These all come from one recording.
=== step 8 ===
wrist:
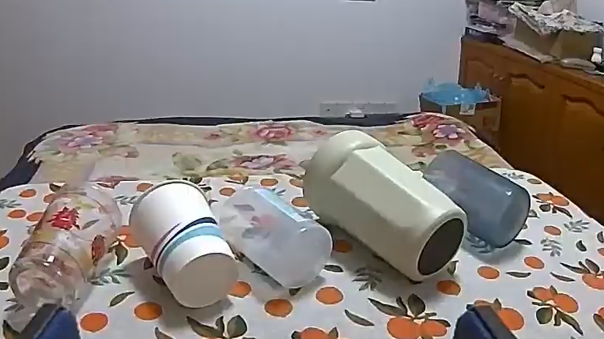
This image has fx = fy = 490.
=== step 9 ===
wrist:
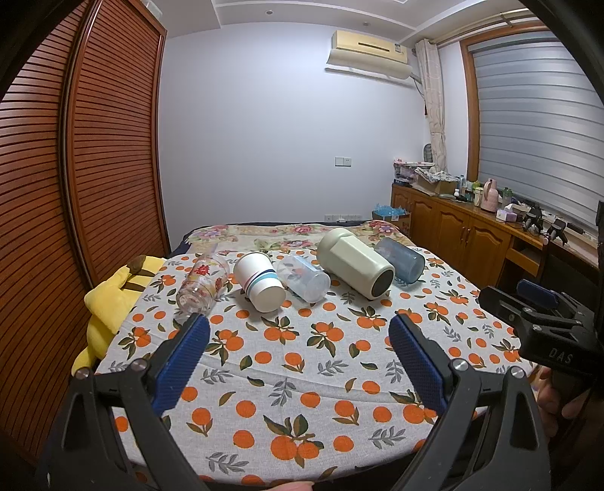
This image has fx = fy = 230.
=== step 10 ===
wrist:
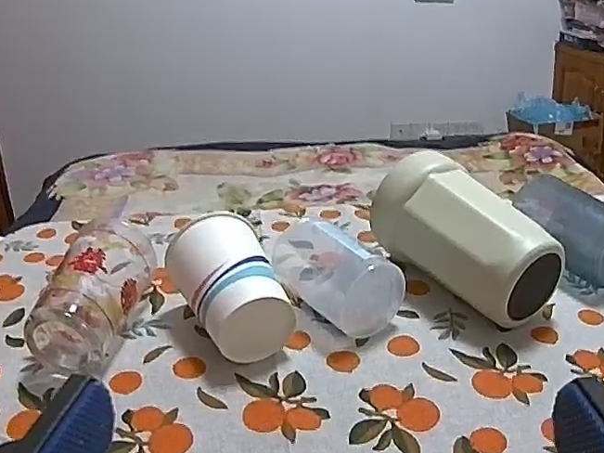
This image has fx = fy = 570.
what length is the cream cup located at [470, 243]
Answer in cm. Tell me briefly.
Roughly 15 cm.
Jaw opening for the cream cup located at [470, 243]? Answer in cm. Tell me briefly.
8 cm
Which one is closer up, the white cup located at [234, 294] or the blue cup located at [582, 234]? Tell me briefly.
Going with the white cup.
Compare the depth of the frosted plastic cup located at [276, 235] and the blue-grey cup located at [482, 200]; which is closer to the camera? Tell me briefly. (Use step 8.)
Looks like the frosted plastic cup.
